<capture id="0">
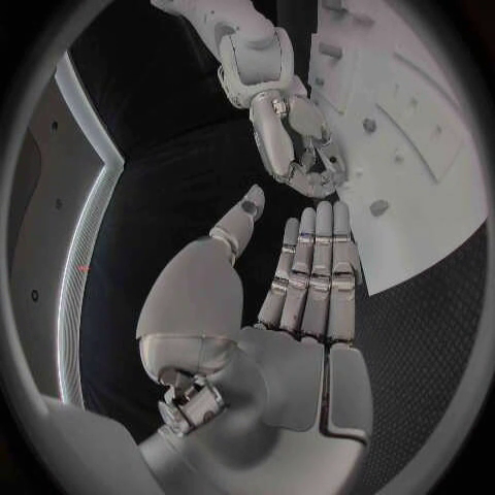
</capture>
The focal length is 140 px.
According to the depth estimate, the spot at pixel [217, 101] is 41.6 inches from the camera.
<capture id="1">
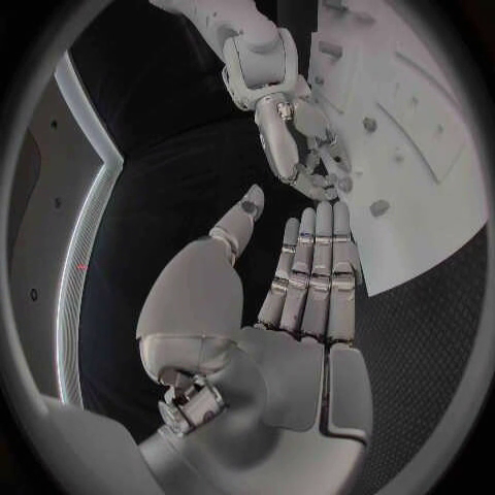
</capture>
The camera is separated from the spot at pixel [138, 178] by 42.1 inches.
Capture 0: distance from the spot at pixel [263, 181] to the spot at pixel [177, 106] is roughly 43.9 inches
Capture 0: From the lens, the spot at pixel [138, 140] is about 43.9 inches away.
